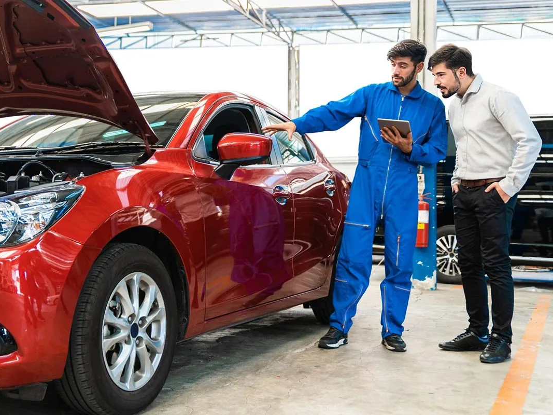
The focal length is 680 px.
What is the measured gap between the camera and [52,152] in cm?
316

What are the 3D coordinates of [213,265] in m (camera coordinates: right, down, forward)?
(-0.28, 0.26, 3.07)

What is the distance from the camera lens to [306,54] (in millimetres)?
17762

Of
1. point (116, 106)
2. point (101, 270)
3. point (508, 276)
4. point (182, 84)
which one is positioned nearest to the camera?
point (101, 270)

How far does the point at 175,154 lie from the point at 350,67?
1470 cm

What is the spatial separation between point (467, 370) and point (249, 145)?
1.68 meters

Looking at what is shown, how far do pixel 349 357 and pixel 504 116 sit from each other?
1.58 meters

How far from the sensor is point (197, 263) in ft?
9.70

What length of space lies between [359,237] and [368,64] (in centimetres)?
1357

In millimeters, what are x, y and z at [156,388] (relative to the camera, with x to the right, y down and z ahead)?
(-491, 737, 2775)

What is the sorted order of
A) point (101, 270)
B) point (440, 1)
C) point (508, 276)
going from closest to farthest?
1. point (101, 270)
2. point (508, 276)
3. point (440, 1)

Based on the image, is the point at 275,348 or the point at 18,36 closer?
the point at 18,36

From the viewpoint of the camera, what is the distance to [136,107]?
282 centimetres

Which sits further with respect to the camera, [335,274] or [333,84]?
[333,84]

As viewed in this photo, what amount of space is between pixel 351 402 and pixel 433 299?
11.2ft

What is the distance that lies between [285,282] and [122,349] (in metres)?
1.36

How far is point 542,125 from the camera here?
671 cm

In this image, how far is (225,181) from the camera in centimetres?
324

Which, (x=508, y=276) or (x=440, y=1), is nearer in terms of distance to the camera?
(x=508, y=276)

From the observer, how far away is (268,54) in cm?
1800

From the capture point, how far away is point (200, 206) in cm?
300

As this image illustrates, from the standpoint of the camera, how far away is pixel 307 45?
17825mm

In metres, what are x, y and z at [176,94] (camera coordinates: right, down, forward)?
(-0.53, -0.61, 3.64)
